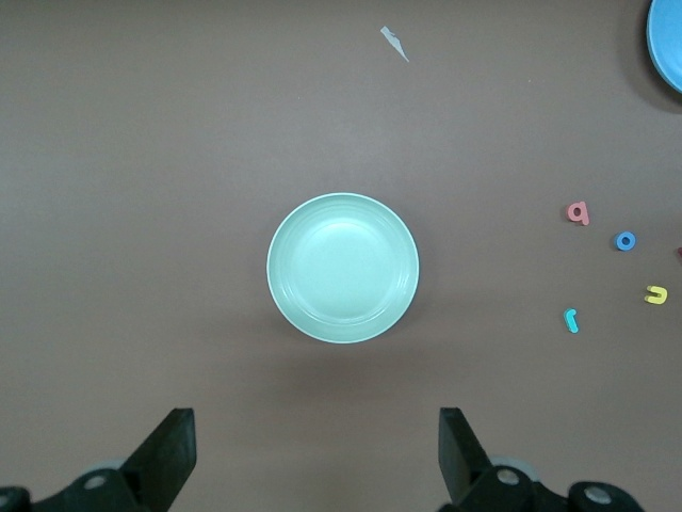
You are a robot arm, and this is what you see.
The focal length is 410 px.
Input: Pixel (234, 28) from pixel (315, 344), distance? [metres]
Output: 0.429 m
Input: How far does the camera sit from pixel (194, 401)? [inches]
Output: 22.9 in
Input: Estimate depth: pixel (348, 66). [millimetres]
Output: 532 mm
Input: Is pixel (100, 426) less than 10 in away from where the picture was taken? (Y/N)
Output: N
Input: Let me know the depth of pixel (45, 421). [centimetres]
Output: 58.8 cm
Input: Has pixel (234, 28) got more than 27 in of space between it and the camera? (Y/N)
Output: N
